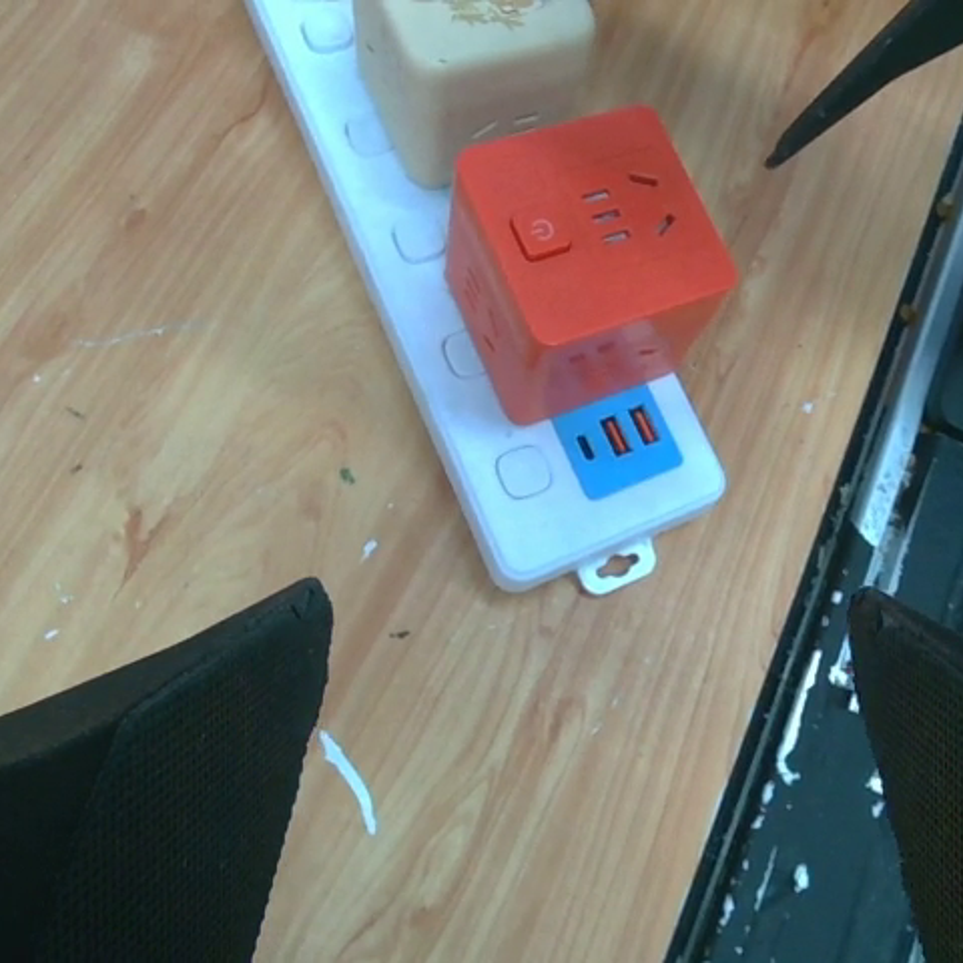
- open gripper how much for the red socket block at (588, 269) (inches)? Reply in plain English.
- About 3.0 inches across.
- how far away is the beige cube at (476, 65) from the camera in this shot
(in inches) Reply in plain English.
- It's roughly 9.1 inches from the lens.
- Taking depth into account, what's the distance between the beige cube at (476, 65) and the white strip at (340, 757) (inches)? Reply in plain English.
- Just about 8.0 inches.
